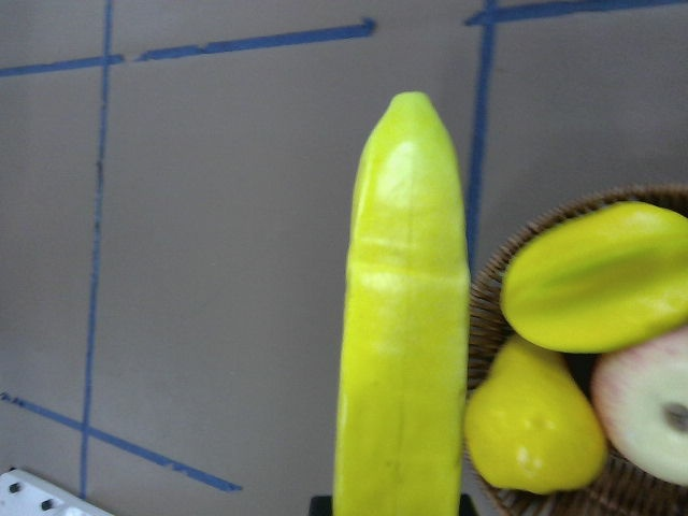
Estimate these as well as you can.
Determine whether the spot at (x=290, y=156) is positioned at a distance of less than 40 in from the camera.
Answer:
Yes.
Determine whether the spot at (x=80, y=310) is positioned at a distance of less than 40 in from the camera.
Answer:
Yes.
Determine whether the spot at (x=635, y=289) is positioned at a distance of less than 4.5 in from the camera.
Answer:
No.
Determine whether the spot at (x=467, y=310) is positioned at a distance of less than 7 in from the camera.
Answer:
Yes.
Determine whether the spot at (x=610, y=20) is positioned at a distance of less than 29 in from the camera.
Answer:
Yes.
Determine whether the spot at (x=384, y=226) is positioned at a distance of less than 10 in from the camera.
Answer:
Yes.
